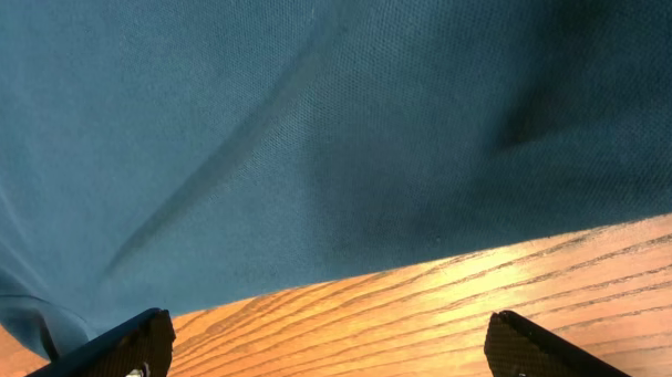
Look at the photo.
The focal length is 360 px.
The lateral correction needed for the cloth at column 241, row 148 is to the left.
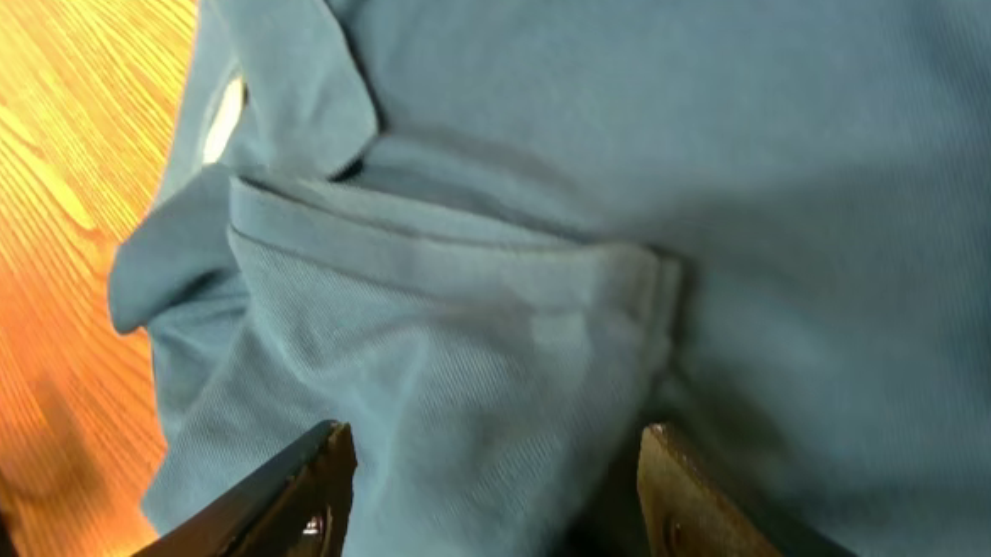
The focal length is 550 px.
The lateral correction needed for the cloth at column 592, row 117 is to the right.
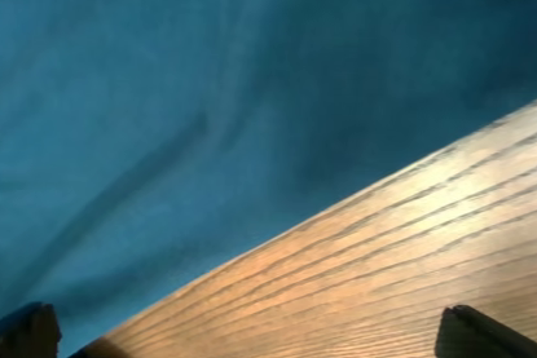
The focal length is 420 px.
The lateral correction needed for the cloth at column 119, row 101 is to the left.
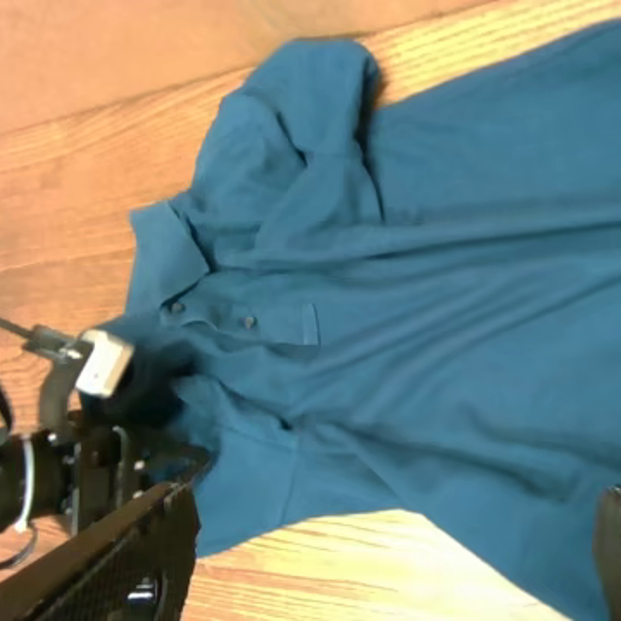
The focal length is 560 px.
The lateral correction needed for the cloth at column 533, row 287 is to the right.
